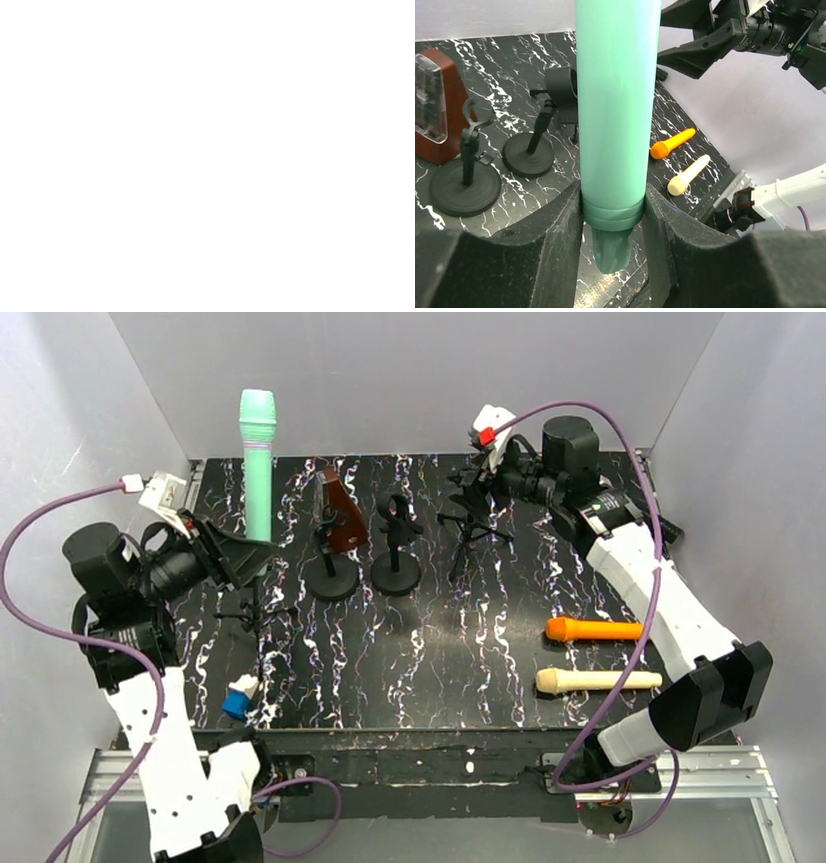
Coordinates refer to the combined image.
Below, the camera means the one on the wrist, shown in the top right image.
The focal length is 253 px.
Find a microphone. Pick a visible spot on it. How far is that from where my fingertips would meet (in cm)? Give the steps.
Where the fingertips would meet: pixel (612, 186), depth ≈ 14.9 cm
Microphone: pixel (614, 128), depth ≈ 10.1 cm
Ahead = object depth - fingertip depth = 10.1 - 14.9 = -4.8 cm
Right of the fingertips ≈ 0.2 cm
Down from the fingertips ≈ -2.9 cm
Straight-line distance = √(ahead² + right² + down²) = √((-4.8)² + 0.2² + (-2.9)²) = 5.6 cm
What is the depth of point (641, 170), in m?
0.115
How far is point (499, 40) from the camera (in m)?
0.689
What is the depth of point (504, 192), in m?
0.493
